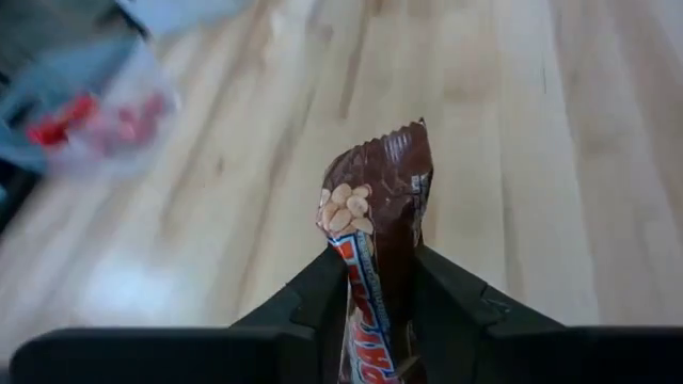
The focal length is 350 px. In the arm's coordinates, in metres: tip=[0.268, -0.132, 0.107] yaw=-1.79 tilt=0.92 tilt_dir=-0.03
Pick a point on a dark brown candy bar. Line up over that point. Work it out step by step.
Dark brown candy bar: at (376, 203)
Where the gripper would land: (376, 255)
Offset right in the picture: about 0.004 m
Offset up in the picture: about 0.005 m
Picture right, in the arm's axes = (cos(yaw), sin(yaw)) = (cos(-1.79), sin(-1.79)) = (-0.217, -0.976)
Picture up, in the arm's axes = (-sin(yaw), cos(yaw)) = (0.976, -0.217)
Move = offset right * picture right + offset up * picture up = 0.004 * (-0.217, -0.976) + 0.005 * (0.976, -0.217) = (0.004, -0.005) m
New position = tip + move = (0.268, -0.132) + (0.004, -0.005) = (0.272, -0.137) m
Length of the move = sqrt(0.004^2 + (-0.005)^2) = 0.006 m
Lined up already (within 0.02 m)? 0.006 < 0.02, so yes
